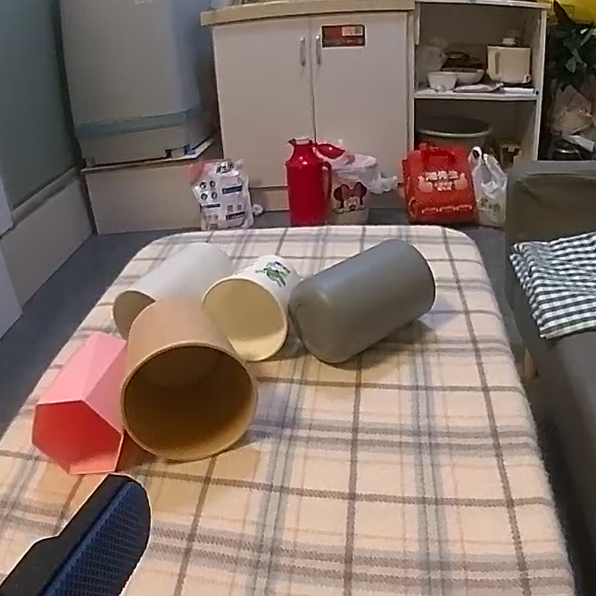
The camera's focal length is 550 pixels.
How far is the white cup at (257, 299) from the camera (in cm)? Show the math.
Physical size ≈ 6.4 cm
Opposite edges: (236, 272), (287, 338)
Size in pixels = √((287 − 236)² + (338 − 272)²) = 83 px
Distance from the camera = focal length × physical size / size in pixels = 550 × 6.4 / 83 = 42.4 cm
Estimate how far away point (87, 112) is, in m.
1.76
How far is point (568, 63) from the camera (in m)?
1.85
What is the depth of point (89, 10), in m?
1.53
